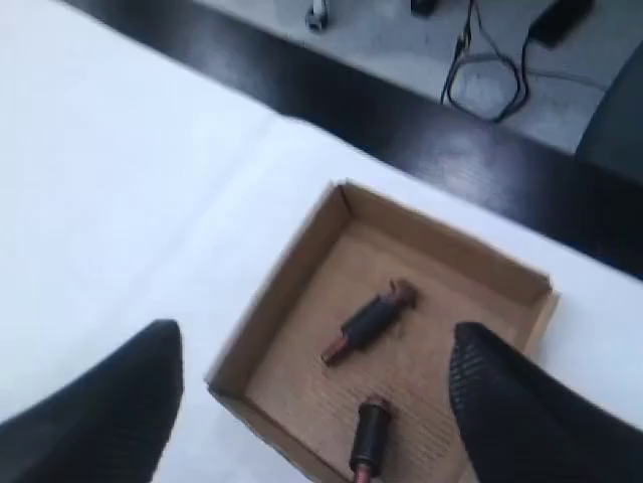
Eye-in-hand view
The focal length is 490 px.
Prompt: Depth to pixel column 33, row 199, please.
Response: 43.9 centimetres

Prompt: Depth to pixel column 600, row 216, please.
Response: 32.7 centimetres

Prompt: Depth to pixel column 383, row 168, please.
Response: 37.4 centimetres

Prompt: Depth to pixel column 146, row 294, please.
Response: 37.7 centimetres

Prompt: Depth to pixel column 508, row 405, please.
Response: 9.1 centimetres

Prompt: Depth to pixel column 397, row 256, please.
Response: 34.4 centimetres

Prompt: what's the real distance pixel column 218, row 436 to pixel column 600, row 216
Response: 28.9 centimetres

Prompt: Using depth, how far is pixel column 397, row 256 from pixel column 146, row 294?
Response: 19.3 centimetres

